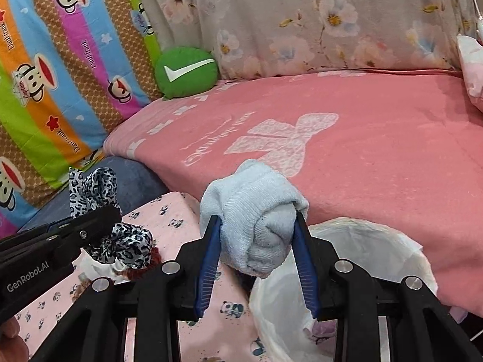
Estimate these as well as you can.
Query: I'm wondering whether the light blue cloth seen at [256, 204] is less wide than 7 cm.
Result: yes
Query: how far between the light blue cloth seen at [256, 204] and the pink blanket seen at [400, 151]
Reply in plain English.
Result: The direct distance between the light blue cloth seen at [256, 204] and the pink blanket seen at [400, 151] works out to 41.3 cm.
Query: Depth check: which is nearer the camera, the light blue cloth seen at [256, 204] or the pink blanket seen at [400, 151]? Reply in plain English.
Result: Measured from the camera, the closer of the light blue cloth seen at [256, 204] and the pink blanket seen at [400, 151] is the light blue cloth.
